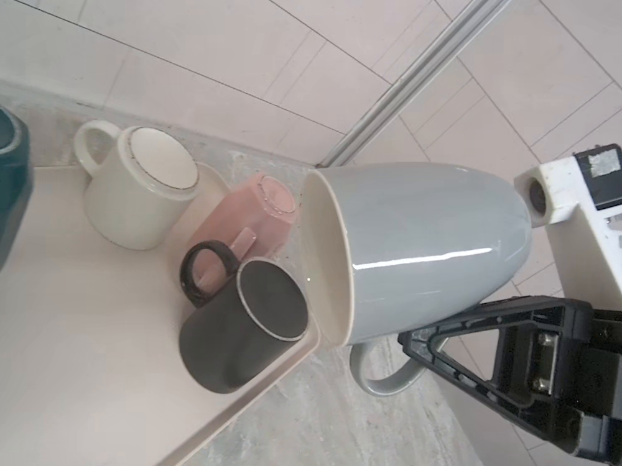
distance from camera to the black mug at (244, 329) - 32.8 cm
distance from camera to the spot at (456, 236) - 19.4 cm
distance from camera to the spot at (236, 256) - 36.9 cm
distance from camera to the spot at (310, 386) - 46.1 cm
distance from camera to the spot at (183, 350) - 36.9 cm
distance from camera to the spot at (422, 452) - 52.9 cm
